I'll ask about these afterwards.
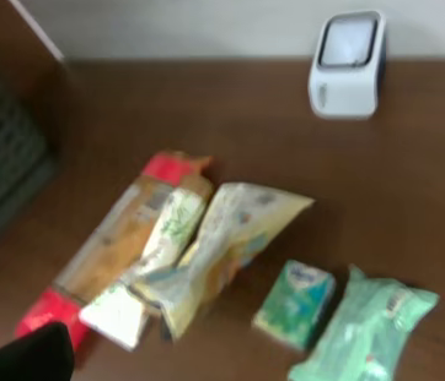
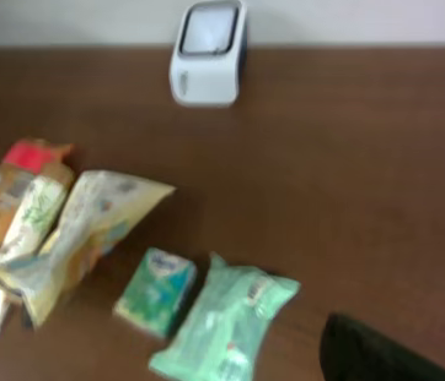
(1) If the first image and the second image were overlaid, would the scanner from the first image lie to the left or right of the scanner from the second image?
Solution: right
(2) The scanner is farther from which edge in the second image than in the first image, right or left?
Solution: right
